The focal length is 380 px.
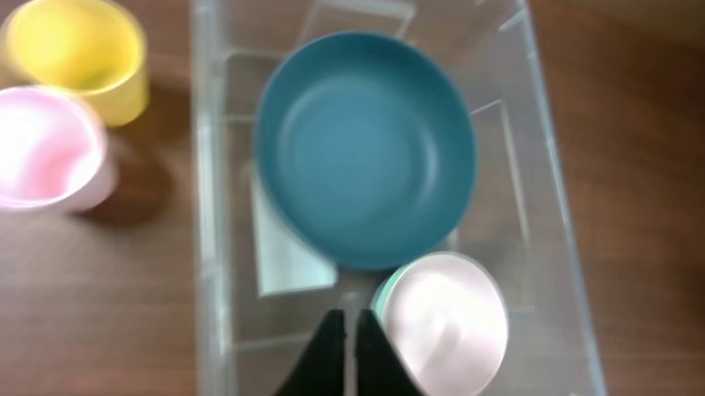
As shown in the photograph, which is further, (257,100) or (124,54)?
(257,100)

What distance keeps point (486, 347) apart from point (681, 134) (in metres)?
0.524

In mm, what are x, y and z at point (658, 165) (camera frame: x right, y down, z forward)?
(457, -49, 549)

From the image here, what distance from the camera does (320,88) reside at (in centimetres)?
35.1

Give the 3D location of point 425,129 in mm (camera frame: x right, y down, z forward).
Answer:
(72, -67, 365)

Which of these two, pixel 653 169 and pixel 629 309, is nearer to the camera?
pixel 629 309

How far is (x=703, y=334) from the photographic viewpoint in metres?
0.506

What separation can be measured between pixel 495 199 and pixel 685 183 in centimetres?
36.8

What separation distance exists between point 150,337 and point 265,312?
0.092 metres

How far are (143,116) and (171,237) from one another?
112 millimetres

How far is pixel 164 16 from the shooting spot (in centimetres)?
35.7

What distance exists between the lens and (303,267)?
0.350m

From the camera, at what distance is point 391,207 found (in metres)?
0.355

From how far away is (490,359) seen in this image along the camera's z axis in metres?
0.339

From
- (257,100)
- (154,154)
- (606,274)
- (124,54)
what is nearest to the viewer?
(124,54)

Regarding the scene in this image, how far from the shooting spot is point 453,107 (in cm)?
34.7

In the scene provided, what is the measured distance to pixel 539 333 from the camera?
420mm

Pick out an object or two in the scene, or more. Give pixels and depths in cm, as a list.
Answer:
- pink cup (37, 149): 28.1 cm
- yellow cup (74, 51): 28.4 cm
- white label (287, 258): 34.7 cm
- pink bowl (442, 339): 35.9 cm
- blue bowl (365, 149): 36.7 cm
